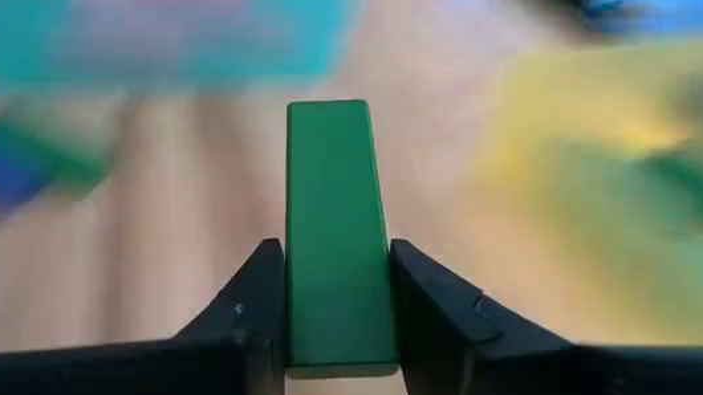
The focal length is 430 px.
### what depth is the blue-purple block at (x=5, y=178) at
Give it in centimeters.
20.1 cm

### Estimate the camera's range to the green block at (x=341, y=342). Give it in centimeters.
8.4 cm

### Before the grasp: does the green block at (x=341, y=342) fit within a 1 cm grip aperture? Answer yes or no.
no

